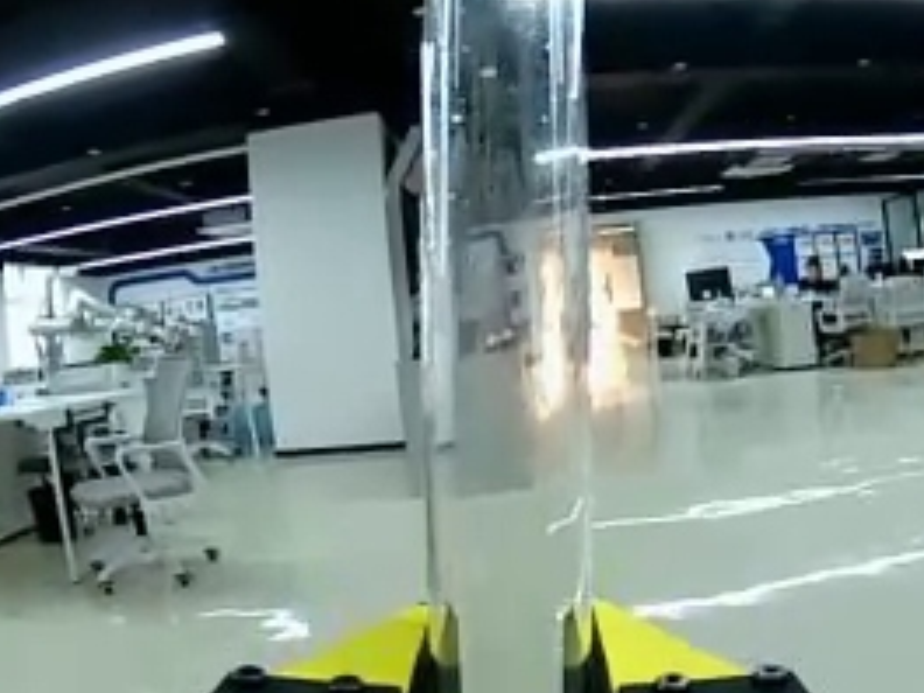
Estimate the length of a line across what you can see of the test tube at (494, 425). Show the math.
Actual size: about 2.3 cm
Edges: (425, 425), (589, 425)
Size in the image = 589 - 425 = 164 px
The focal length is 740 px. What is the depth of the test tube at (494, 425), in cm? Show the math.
Depth = focal length * actual size / size in the image = 740 * 2.3 / 164 = 10.4 cm
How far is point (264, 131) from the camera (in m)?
4.894
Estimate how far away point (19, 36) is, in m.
2.811
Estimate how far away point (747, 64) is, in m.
4.738
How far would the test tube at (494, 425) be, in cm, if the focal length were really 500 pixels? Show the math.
Depth = focal length * actual size / size in the image = 500 * 2.3 / 164 = 7.0 cm
